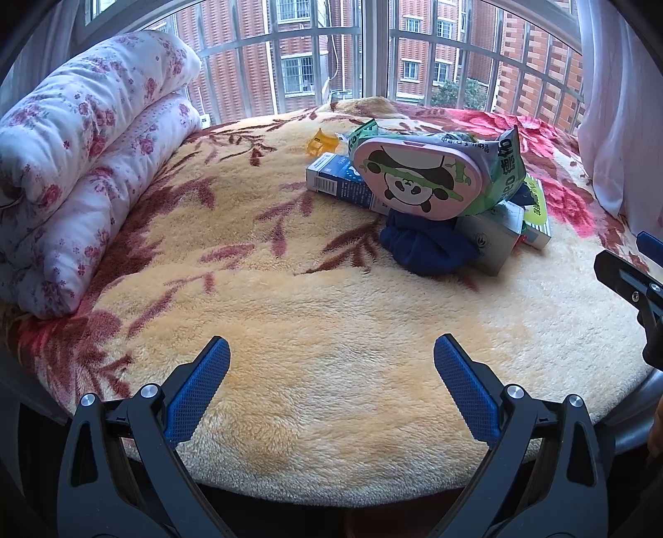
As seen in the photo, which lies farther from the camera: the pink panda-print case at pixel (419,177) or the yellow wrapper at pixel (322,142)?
The yellow wrapper is the more distant one.
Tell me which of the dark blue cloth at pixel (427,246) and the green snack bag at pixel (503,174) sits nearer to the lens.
The green snack bag, it seems.
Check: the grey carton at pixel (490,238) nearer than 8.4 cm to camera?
no
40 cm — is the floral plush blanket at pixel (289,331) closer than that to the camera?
yes
